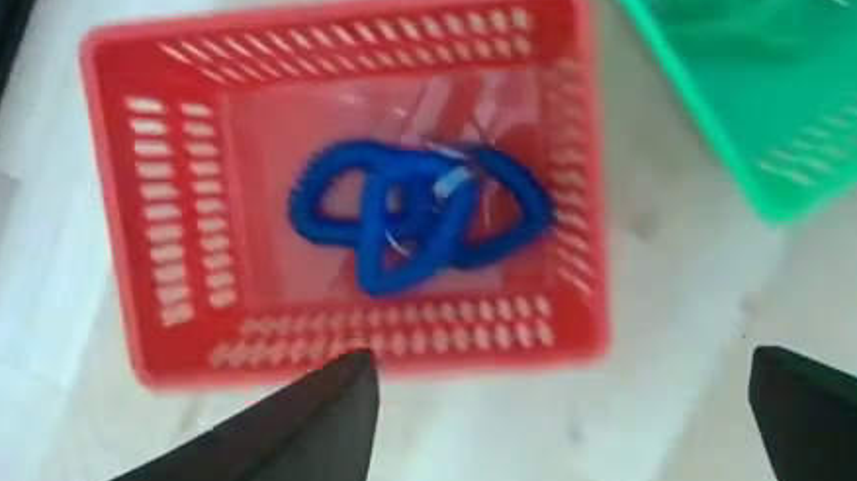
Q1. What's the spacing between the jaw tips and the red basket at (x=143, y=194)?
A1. 165 mm

